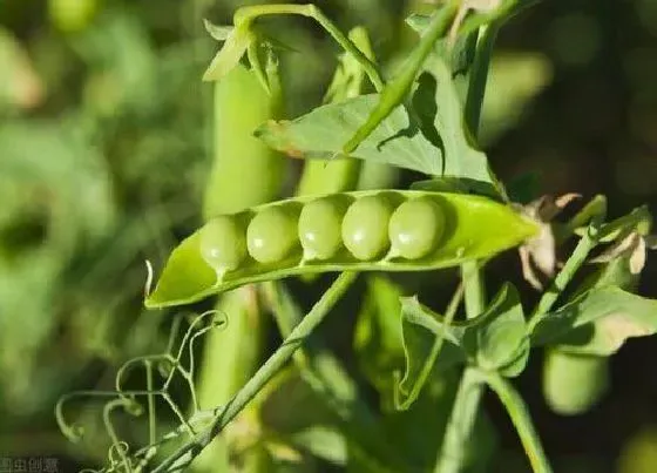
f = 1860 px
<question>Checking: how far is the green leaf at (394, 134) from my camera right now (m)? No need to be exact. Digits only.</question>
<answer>0.34</answer>
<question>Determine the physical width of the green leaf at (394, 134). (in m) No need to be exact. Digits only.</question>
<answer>0.02</answer>
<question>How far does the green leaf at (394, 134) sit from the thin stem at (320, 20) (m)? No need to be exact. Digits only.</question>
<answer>0.03</answer>
